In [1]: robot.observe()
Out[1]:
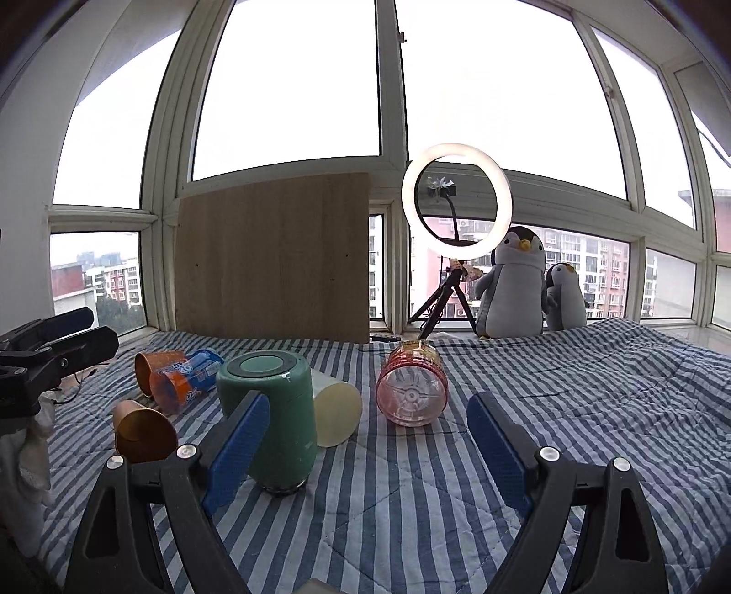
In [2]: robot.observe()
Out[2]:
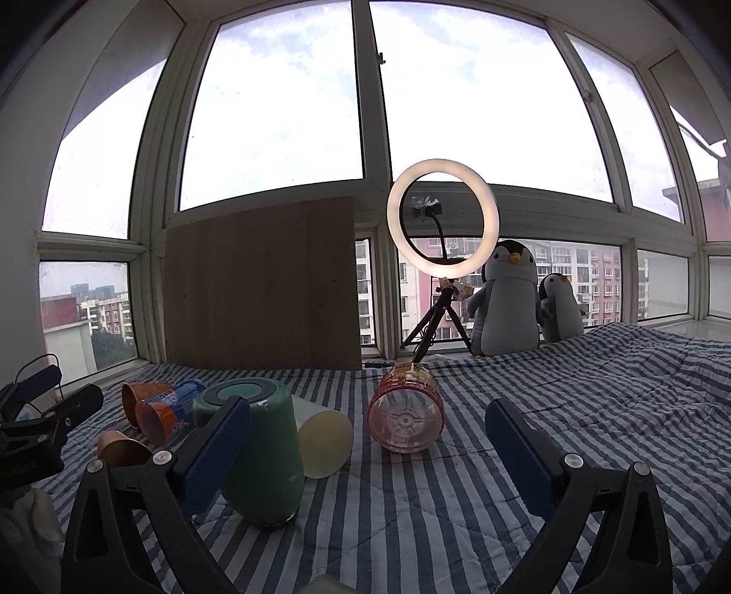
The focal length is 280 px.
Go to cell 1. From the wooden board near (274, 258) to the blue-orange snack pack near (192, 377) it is 0.373 m.
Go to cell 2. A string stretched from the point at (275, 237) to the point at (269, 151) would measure 0.293 m.
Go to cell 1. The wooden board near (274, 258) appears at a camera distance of 0.630 m.
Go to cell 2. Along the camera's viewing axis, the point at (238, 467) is 0.152 m out.
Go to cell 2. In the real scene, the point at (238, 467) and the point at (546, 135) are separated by 1.098 m, point to point.
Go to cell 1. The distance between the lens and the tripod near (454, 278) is 0.613 m.
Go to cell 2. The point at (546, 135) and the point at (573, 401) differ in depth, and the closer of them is the point at (573, 401).
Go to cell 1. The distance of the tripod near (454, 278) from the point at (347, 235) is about 0.261 m.
